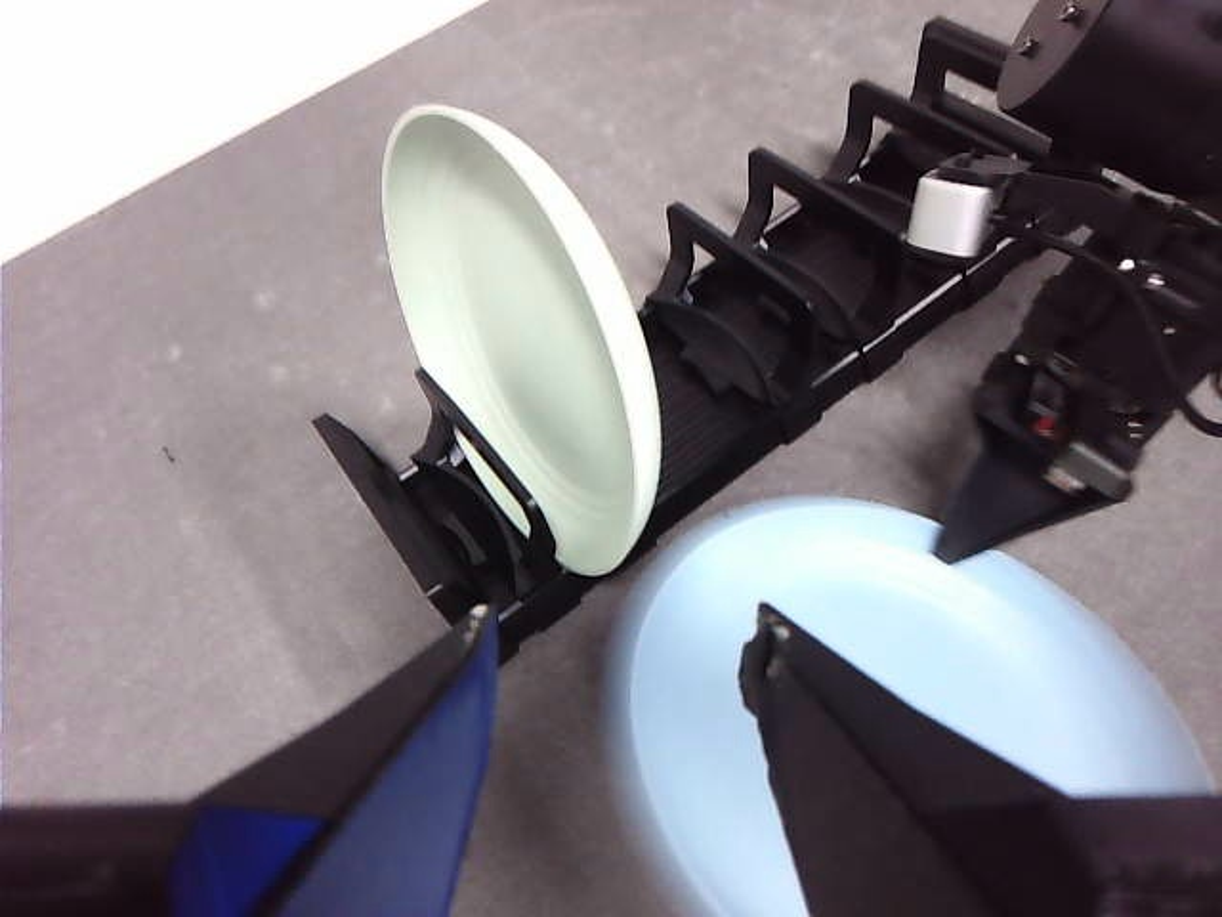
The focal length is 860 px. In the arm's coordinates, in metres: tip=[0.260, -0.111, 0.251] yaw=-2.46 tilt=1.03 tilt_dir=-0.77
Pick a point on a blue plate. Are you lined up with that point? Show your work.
Blue plate: at (898, 667)
Going straight down, the gripper lands at: (751, 903)
Gap right in the image ≈ 0.065 m
Gap up in the image ≈ 0.089 m
Image right, in the arm's axes = (cos(yaw), sin(yaw)) = (cos(-2.46), sin(-2.46)) = (-0.777, -0.630)
Image up, in the arm's axes = (-sin(yaw), cos(yaw)) = (0.630, -0.777)
Move = gap right × image right + gap up × image up = 0.065 × (-0.777, -0.630) + 0.089 × (0.630, -0.777) = (0.006, -0.110) m
Target = tip + move = (0.260, -0.111) + (0.006, -0.110) = (0.266, -0.221) m
Distance to move = √(0.006² + (-0.110)²) = 0.110 m
Lined up (within 0.02 m)? 0.110 ≥ 0.02, so no
